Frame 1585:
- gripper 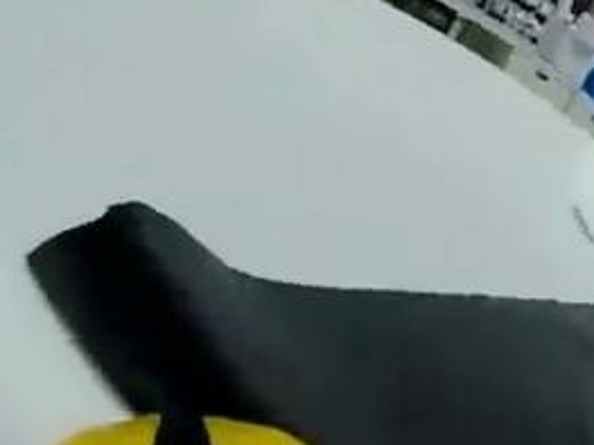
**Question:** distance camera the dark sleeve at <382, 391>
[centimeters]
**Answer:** 17 centimetres

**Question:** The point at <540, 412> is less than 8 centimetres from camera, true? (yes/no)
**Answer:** No

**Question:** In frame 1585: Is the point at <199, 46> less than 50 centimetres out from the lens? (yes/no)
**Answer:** Yes

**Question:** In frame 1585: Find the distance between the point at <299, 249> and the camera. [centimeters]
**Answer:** 21 centimetres

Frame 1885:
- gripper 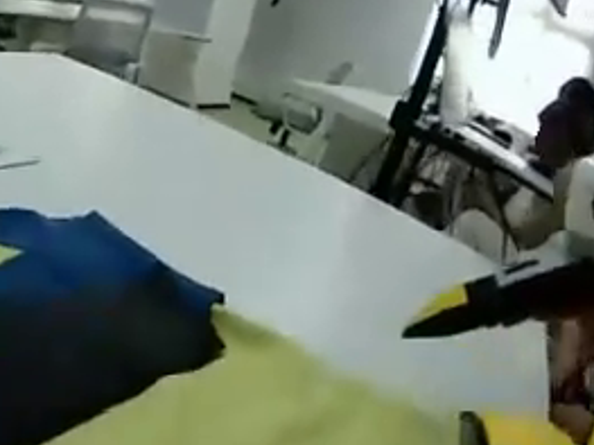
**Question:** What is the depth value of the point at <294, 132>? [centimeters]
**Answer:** 346 centimetres

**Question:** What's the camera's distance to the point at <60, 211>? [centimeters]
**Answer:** 39 centimetres

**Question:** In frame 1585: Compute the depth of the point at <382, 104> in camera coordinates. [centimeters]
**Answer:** 40 centimetres

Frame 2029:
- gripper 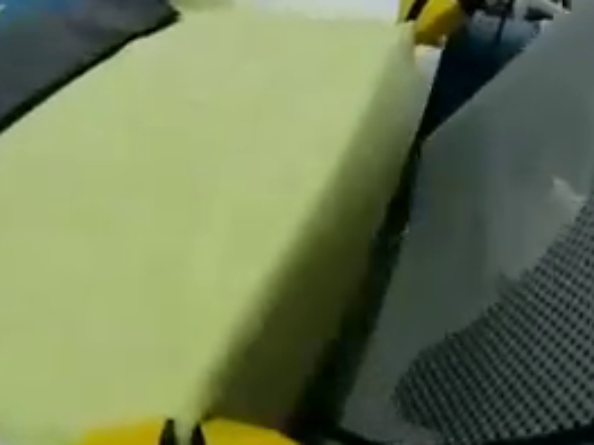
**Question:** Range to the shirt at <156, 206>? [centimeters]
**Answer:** 19 centimetres

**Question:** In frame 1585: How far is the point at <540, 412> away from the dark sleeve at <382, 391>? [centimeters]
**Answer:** 10 centimetres

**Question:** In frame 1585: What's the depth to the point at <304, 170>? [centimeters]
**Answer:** 26 centimetres

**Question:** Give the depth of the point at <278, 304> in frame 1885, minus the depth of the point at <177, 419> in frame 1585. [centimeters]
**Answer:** 27 centimetres

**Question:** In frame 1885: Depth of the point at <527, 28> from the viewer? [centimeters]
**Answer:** 403 centimetres

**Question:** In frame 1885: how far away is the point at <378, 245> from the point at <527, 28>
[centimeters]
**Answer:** 450 centimetres

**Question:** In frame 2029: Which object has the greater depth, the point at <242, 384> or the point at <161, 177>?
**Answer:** The point at <161, 177>

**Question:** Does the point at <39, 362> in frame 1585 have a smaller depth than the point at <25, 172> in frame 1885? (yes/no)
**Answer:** Yes

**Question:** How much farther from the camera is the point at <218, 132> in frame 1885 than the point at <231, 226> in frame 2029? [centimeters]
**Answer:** 64 centimetres

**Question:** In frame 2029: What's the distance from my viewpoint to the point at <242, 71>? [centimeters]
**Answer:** 27 centimetres

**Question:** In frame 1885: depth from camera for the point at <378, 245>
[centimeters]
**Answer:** 60 centimetres

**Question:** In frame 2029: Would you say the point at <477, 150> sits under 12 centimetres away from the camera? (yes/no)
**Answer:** No

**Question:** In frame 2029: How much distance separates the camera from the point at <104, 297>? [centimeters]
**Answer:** 16 centimetres

